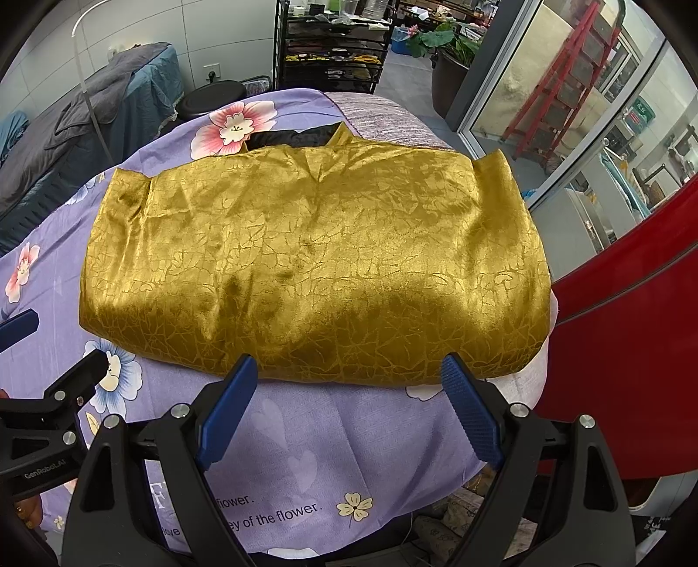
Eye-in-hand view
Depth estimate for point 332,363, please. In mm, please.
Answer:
about 203 millimeters
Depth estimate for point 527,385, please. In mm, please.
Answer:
about 265 millimeters
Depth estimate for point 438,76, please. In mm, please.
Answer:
about 1673 millimeters
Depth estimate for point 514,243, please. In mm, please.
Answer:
about 203 millimeters
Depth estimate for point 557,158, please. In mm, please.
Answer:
about 1480 millimeters
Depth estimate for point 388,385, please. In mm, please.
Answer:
about 217 millimeters
